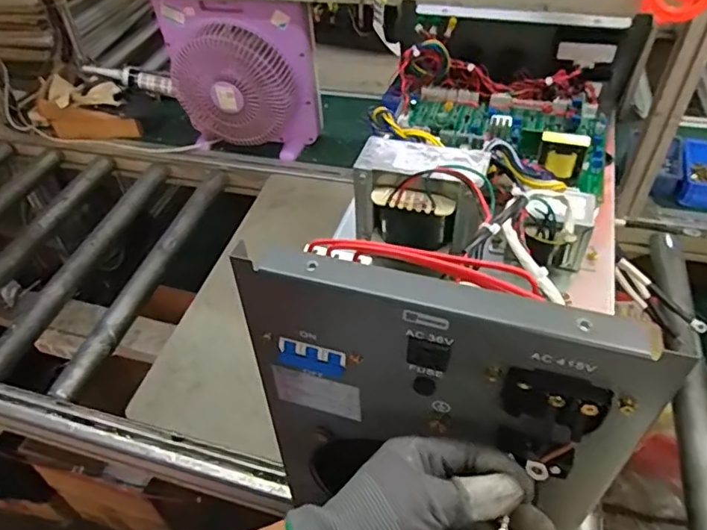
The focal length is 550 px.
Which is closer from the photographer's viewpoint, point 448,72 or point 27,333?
point 448,72

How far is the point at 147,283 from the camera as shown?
3.306ft

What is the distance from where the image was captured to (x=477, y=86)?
0.707 metres

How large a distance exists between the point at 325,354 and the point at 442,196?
0.183 metres

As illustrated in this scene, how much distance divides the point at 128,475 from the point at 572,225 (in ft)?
3.205

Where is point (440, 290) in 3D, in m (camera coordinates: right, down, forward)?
(0.054, 0.016, 0.351)

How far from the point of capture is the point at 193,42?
1034 millimetres

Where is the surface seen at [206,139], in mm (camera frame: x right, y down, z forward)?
(-345, -292, 1262)

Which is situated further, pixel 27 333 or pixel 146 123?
pixel 146 123

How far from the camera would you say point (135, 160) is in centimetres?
128.2

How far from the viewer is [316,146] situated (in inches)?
48.66

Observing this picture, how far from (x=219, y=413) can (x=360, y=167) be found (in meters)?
0.453

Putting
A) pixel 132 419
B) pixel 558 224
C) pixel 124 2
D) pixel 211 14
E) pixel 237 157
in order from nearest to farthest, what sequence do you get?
pixel 558 224 → pixel 132 419 → pixel 211 14 → pixel 237 157 → pixel 124 2

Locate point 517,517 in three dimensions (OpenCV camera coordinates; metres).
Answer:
(0.095, 0.148, 0.331)

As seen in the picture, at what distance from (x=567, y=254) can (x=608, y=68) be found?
0.303 m

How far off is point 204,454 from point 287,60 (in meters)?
0.743

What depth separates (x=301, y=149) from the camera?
1228 mm

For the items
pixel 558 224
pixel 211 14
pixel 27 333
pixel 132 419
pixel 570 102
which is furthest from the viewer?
pixel 211 14

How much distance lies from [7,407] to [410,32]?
31.29 inches

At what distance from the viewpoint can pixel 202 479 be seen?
73.9 centimetres

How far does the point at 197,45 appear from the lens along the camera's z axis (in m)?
1.041

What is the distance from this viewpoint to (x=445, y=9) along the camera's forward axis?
667mm
